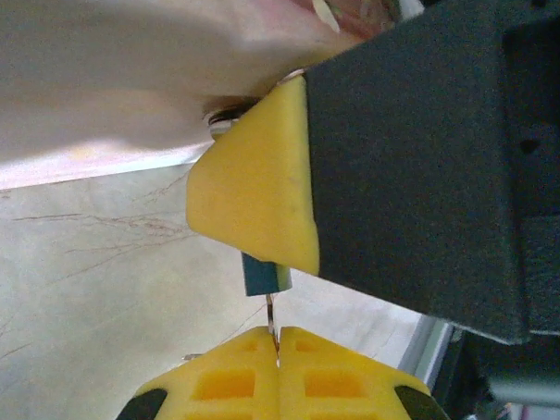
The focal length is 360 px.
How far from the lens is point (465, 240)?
0.06 m

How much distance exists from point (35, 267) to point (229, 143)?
7.0 cm

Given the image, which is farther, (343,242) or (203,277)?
(203,277)

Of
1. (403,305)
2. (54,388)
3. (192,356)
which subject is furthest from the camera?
(192,356)

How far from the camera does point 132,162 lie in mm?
120

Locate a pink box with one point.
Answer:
(124, 71)

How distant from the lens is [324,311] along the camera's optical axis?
7.33 inches

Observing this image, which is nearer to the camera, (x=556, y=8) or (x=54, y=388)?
(x=556, y=8)

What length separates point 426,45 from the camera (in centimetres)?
6.0

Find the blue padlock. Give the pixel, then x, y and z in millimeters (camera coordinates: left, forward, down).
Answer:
(265, 275), at (4, 87, 16)

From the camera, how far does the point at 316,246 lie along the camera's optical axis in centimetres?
6.4

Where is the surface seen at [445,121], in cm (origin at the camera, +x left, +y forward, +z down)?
(-2.7, 5.8, -1.4)

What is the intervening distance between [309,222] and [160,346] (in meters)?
0.08

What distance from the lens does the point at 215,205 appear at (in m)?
0.08

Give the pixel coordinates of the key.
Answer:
(270,316)

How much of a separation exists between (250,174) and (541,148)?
0.05m

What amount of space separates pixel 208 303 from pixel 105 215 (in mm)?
50

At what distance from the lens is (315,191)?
64 millimetres

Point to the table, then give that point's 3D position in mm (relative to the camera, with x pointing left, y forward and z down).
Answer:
(96, 265), at (57, 112, 17)

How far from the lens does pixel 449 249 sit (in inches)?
2.28

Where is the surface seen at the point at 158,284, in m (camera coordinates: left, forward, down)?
(0.042, 0.125, 0.026)
